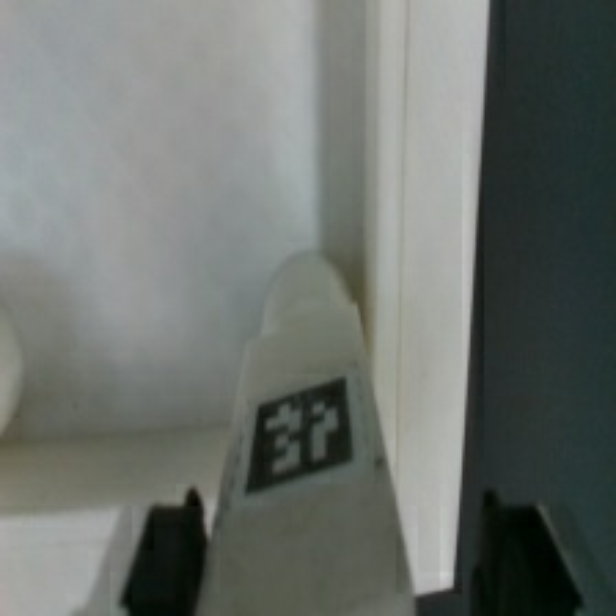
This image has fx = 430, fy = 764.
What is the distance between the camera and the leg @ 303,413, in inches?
3.2
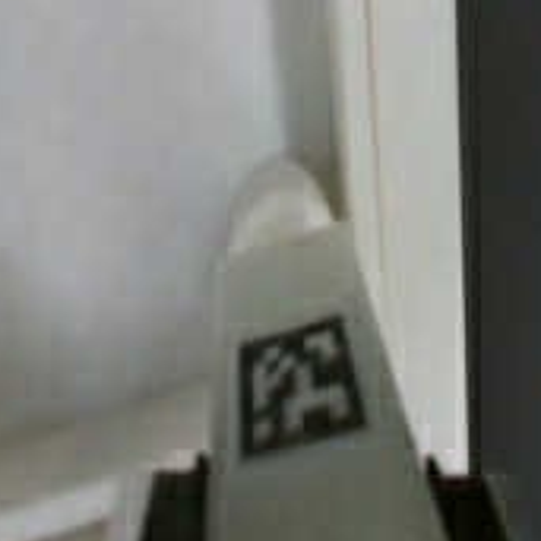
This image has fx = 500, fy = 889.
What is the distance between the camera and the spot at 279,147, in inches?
6.0
